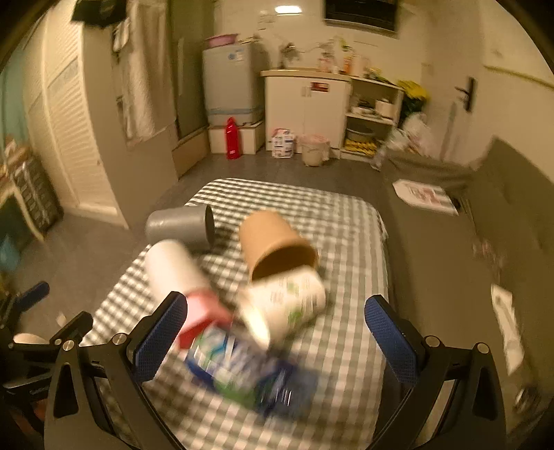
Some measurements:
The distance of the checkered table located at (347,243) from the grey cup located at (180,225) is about 10 inches.
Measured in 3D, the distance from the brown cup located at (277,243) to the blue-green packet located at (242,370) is 5 inches.
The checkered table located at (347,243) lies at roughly 13 inches from the camera.
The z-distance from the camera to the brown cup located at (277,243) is 9 inches.
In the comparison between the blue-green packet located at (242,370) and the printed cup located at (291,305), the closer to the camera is the blue-green packet.
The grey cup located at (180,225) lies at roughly 11 inches from the camera.
